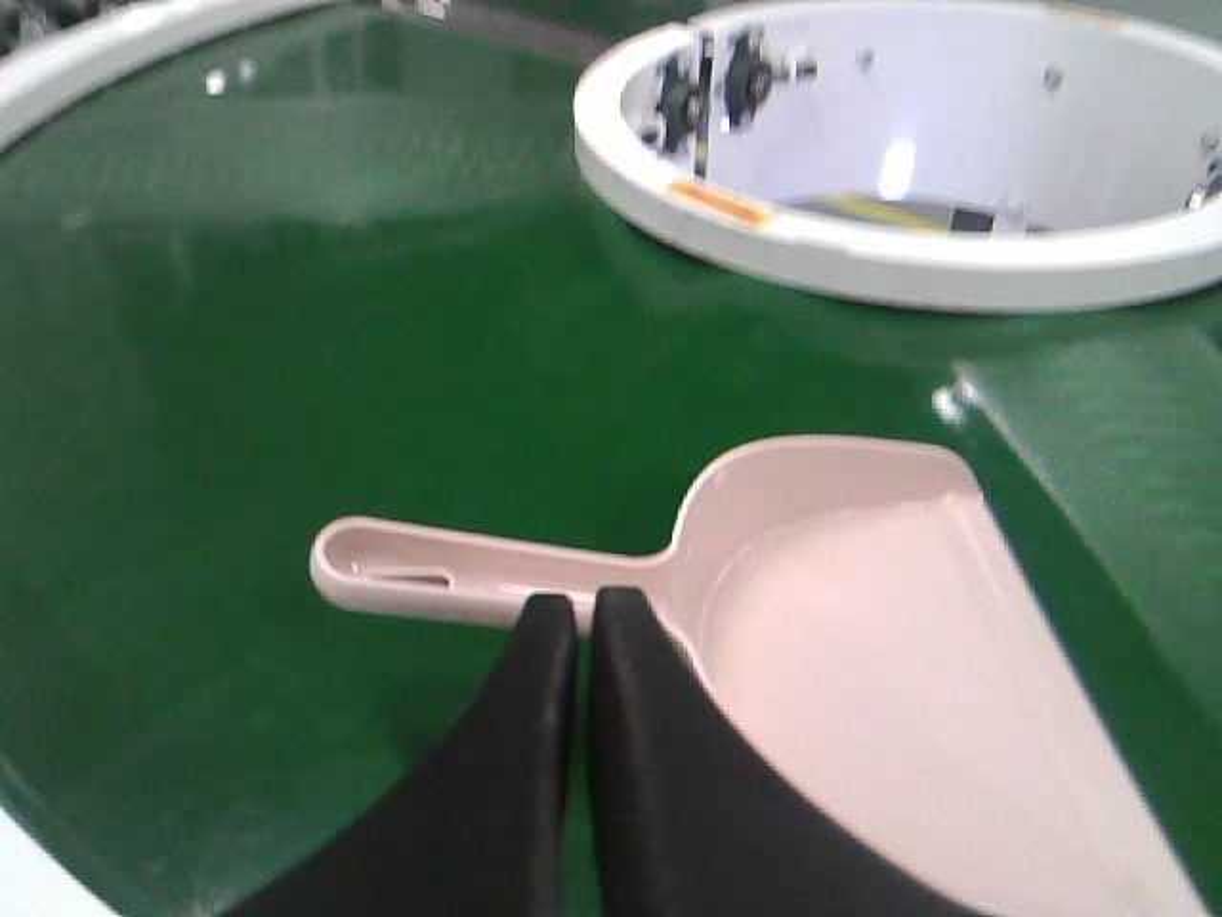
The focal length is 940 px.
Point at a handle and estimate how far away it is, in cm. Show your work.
Position in the image: (371, 564)
Endpoints: (475, 621), (486, 536)
Size in the image = √((486 − 475)² + (621 − 536)²) = 86 px
True size ≈ 2.9 cm
Depth = focal length × true size / size in the image = 940 × 2.9 / 86 = 31.7 cm
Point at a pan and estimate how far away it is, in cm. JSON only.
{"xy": [837, 587], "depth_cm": 41.3}
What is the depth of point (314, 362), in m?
0.56
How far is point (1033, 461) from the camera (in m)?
0.48
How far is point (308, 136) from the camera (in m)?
0.85
